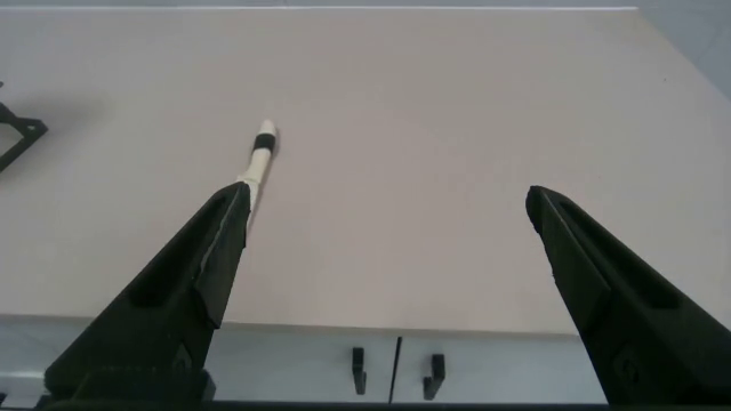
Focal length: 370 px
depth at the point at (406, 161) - 0.432 m.
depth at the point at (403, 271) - 0.346 m.
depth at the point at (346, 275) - 0.345 m.
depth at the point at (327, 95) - 0.516 m.
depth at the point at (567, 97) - 0.501 m.
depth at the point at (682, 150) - 0.433 m.
